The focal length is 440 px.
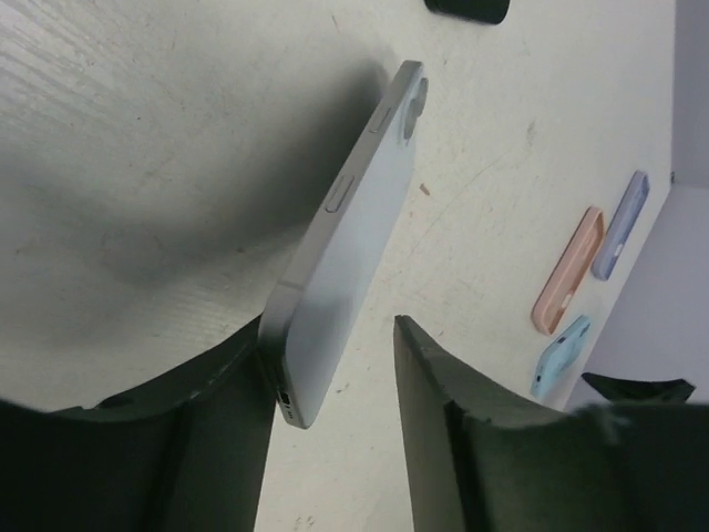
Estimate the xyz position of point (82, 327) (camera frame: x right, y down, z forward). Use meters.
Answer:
(-0.091, 0.019, 0.146)

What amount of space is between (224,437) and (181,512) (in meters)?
0.018

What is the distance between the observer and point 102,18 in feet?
0.395

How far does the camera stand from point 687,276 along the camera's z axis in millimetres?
797

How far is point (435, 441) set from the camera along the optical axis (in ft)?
0.251

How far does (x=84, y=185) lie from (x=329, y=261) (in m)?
0.079

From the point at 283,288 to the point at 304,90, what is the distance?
0.324ft

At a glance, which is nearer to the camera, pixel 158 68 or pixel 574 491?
pixel 574 491

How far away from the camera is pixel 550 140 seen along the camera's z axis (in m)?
0.356

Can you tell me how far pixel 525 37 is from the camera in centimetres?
27.8

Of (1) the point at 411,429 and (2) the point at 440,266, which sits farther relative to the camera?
(2) the point at 440,266

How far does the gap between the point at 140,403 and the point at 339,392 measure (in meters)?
0.205

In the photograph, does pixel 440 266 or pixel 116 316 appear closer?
pixel 116 316

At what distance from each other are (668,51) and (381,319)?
20.16 inches

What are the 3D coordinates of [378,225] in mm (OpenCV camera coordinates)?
(11, -18, 178)

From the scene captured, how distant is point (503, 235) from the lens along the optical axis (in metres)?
0.356

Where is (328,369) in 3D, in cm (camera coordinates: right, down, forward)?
(-0.9, 3.6, 15.9)

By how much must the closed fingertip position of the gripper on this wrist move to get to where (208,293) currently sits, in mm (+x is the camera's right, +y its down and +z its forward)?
(-53, -8, 27)

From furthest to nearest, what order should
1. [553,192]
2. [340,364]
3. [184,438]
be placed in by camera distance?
1. [553,192]
2. [340,364]
3. [184,438]

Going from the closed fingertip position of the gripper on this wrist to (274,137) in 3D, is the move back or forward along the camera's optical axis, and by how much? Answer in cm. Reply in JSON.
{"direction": "forward", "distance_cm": 2.4}

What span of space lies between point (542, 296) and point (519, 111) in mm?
239

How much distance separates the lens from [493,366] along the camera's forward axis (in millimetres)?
448

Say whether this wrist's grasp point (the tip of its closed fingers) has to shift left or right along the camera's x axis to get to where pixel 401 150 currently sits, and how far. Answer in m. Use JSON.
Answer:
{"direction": "right", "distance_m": 0.026}

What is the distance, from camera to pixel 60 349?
0.469ft

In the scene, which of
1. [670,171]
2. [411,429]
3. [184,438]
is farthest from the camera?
[670,171]

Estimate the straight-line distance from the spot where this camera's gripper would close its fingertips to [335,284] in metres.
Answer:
0.017

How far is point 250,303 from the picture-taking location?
7.61 inches
